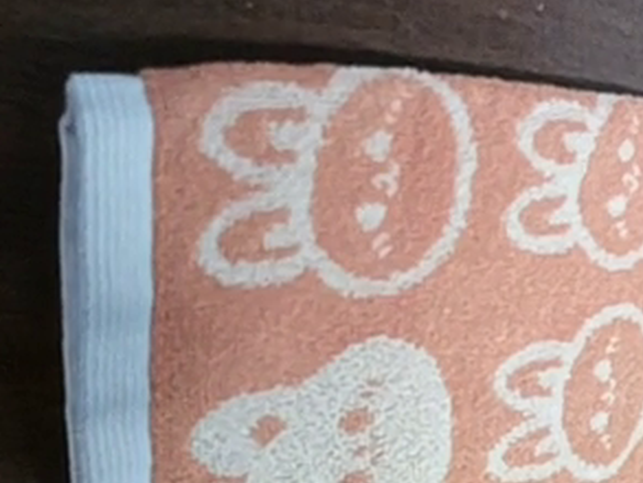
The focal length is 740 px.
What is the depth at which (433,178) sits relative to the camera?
6.17 inches

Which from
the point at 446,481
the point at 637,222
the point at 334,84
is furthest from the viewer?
the point at 637,222

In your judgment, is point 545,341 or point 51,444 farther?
point 545,341

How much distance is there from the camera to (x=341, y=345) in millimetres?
152

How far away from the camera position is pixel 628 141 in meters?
0.186

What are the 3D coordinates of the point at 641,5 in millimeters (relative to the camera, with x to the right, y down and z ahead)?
(98, -69, 201)

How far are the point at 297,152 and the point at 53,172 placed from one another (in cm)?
4.6

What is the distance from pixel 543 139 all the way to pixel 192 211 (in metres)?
0.088

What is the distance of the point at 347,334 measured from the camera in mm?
152

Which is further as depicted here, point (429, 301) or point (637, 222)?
point (637, 222)

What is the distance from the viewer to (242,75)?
13.6 centimetres

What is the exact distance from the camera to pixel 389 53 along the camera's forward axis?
0.161 meters

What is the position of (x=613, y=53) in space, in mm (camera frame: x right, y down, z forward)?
(84, -52, 196)

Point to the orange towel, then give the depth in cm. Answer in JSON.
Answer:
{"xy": [466, 321], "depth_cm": 16.9}

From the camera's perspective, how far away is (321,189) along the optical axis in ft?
0.471

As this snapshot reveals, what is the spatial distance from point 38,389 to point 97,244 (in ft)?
0.109

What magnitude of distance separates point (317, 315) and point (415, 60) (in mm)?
63

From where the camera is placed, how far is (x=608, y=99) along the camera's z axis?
7.24 inches
